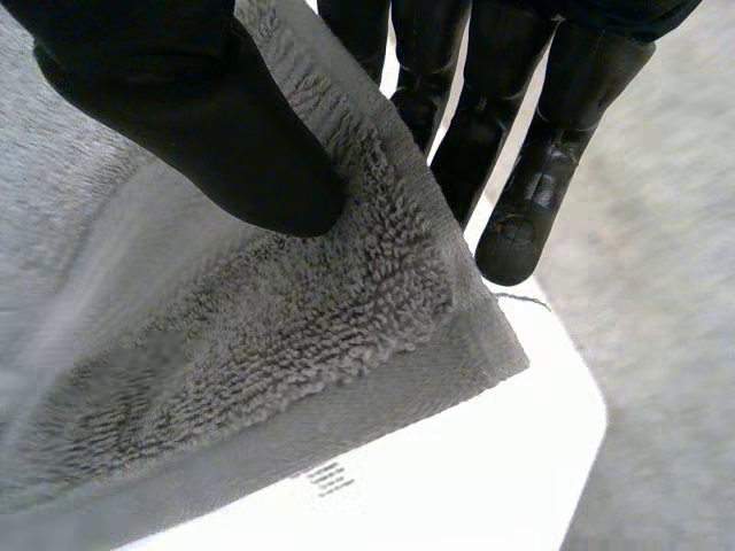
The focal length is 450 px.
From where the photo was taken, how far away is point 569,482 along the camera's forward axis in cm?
60.2

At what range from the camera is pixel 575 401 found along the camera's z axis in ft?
2.155

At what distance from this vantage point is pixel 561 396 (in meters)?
0.643

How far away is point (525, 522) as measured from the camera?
533 mm

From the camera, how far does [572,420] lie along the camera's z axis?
0.642m

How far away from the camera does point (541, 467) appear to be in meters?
0.576
